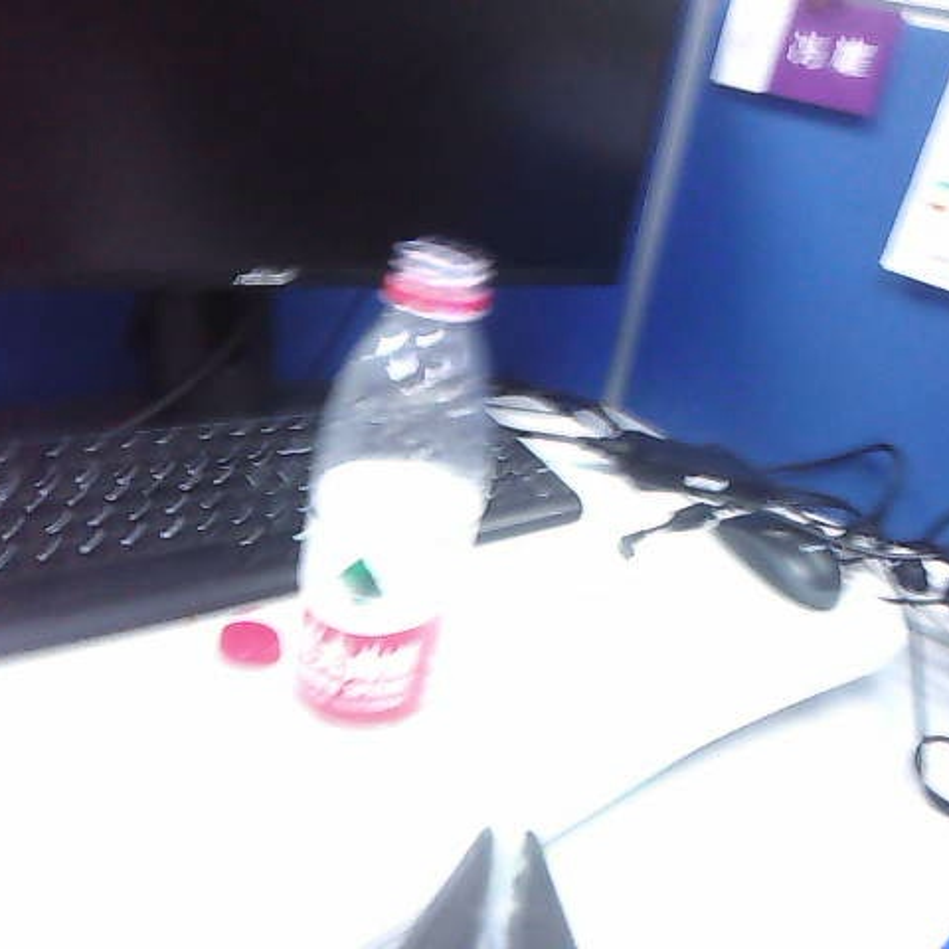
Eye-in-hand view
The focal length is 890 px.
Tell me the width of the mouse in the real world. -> ~0.044 meters
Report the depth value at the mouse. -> ~0.597 meters
